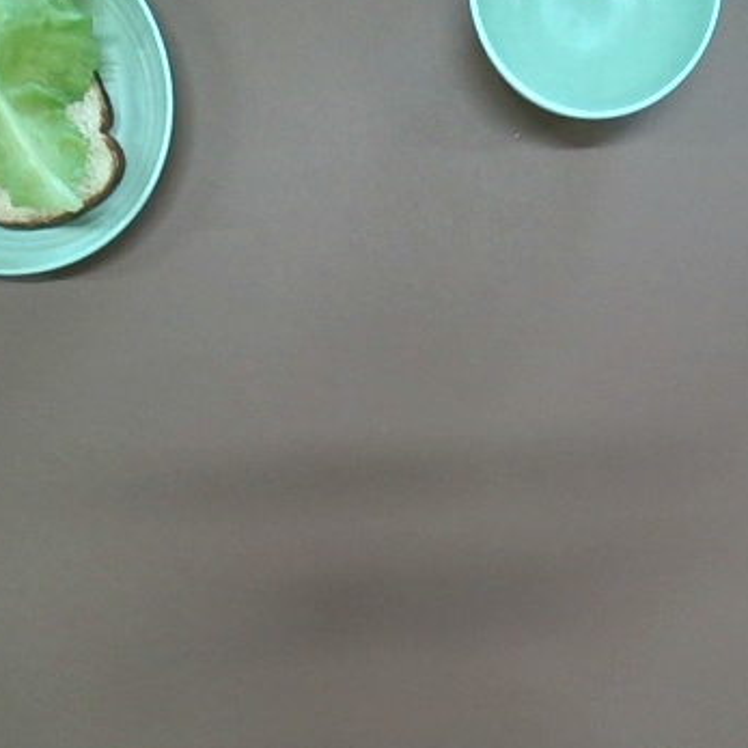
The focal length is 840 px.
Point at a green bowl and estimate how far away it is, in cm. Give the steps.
Position in the image: (593, 22)
Edge pixels: (477, 26), (714, 26)
Apparent size = 714 - 477 = 237 px
Real size ≈ 12.7 cm
Depth = focal length * real size / apparent size = 840 * 12.7 / 237 = 45.0 cm
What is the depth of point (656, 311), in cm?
52.3
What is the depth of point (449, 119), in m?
0.49
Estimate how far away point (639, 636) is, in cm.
56.6
